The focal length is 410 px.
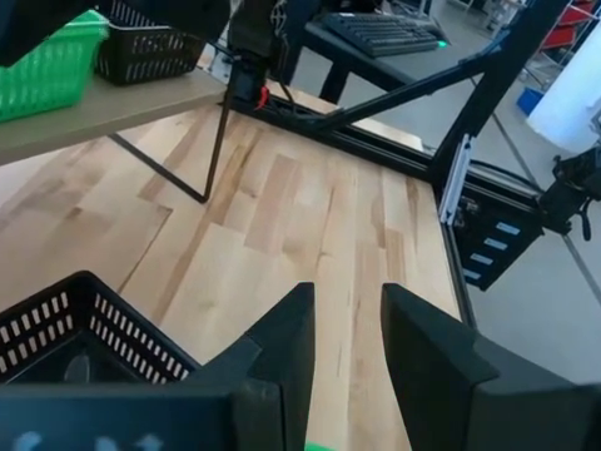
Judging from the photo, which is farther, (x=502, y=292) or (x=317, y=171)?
(x=502, y=292)

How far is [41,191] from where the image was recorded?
42.1cm

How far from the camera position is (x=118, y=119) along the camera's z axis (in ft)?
1.004

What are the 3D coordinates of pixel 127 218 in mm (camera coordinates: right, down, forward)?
(-183, -7, 433)

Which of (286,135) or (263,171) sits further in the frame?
(286,135)

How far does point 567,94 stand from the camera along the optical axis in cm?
332.9

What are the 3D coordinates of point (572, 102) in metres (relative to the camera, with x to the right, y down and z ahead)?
(2.271, -1.029, 3.295)

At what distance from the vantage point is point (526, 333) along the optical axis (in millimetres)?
1827

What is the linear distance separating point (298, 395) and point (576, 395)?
47mm

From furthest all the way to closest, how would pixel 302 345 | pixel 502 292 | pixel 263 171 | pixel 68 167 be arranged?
pixel 502 292 > pixel 263 171 > pixel 68 167 > pixel 302 345

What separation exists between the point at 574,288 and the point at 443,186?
6.827ft

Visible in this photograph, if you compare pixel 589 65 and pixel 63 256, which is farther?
pixel 589 65

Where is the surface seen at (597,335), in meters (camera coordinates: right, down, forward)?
(1.517, 0.559, 1.998)

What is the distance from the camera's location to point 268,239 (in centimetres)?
48.1

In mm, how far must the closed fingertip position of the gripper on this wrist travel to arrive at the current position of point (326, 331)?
313

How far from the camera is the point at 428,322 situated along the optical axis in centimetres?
7.9

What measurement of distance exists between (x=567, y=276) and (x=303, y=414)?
8.987ft

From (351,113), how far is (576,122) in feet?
11.530

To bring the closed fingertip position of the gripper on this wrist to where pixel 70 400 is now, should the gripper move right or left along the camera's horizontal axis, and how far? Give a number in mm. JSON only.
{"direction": "left", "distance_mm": 33}

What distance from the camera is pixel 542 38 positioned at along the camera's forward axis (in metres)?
0.551

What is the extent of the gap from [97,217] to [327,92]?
116.3cm

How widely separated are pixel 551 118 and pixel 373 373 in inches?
153.33

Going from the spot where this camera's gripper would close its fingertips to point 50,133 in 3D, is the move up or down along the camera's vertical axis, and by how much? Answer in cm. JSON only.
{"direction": "up", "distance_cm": 8.0}

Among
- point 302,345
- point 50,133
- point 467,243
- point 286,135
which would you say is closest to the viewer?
point 302,345

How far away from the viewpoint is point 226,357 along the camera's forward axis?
0.066 m

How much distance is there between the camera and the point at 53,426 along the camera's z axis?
3.6 cm

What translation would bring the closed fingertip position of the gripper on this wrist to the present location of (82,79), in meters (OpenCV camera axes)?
(-0.163, -0.120, 0.173)
